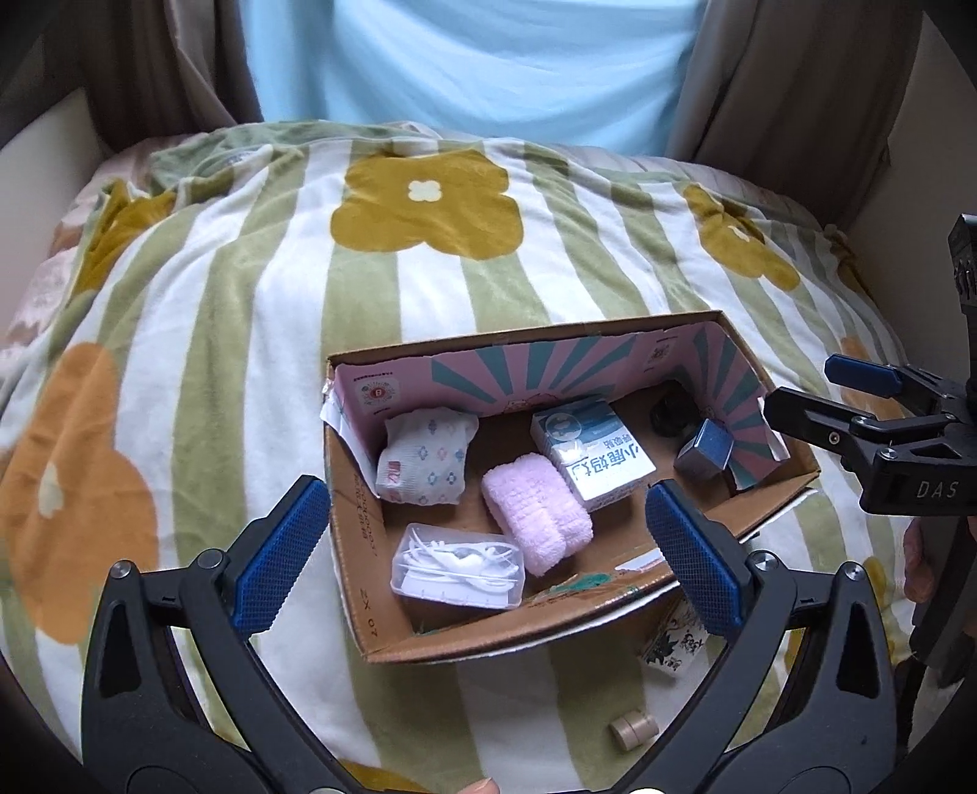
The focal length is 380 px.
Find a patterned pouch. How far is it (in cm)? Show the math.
Pixel: (425, 454)
Edge pixels: (417, 504), (434, 408)
Size in pixels = sqrt((434 - 417)^2 + (504 - 408)^2) = 97 px
Physical size ≈ 6.7 cm
Distance = focal length * physical size / size in pixels = 380 * 6.7 / 97 = 26.2 cm
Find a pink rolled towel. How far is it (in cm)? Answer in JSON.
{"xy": [538, 515], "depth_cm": 23.2}
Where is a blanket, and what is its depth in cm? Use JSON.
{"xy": [243, 317], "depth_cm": 27.6}
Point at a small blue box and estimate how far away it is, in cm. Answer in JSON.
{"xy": [703, 452], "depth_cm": 26.3}
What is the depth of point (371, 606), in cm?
14.8
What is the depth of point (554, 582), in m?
0.233
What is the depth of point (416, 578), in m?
0.200
